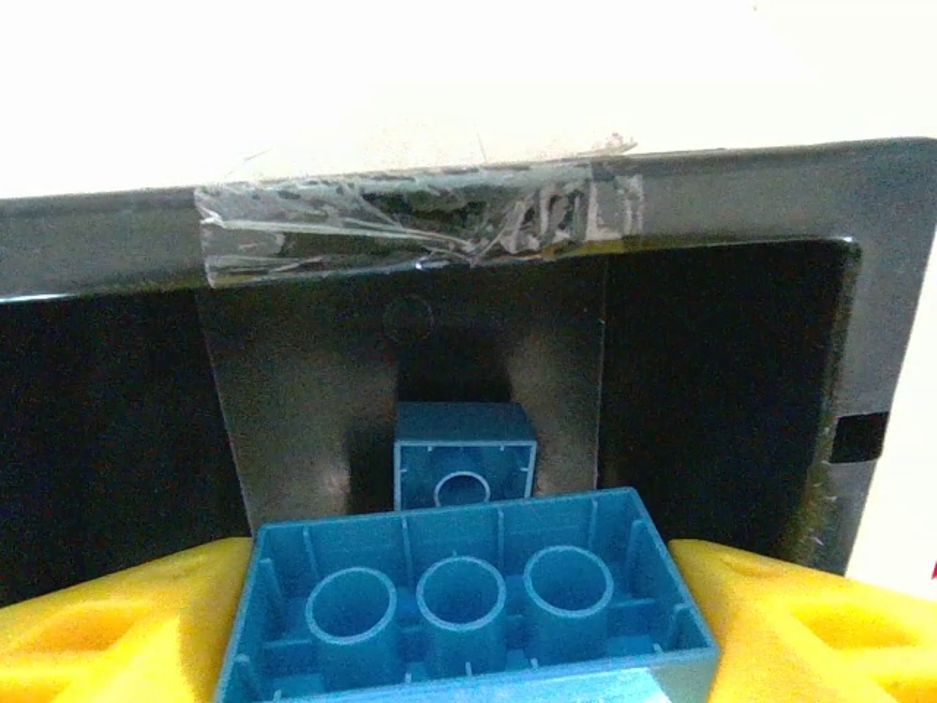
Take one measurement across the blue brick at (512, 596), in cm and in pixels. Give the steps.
Physical size ~ 6.2 cm
Endpoints: (243, 596), (688, 596)
Size in pixels = 688 - 243 = 445 px
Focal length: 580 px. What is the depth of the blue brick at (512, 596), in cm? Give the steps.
Distance from the camera = focal length * physical size / size in pixels = 580 * 6.2 / 445 = 8.1 cm
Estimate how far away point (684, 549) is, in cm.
8.6
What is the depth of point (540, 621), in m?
0.08
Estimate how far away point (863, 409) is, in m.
0.07
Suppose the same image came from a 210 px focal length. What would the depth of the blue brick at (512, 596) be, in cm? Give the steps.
Distance from the camera = focal length * physical size / size in pixels = 210 * 6.2 / 445 = 2.9 cm
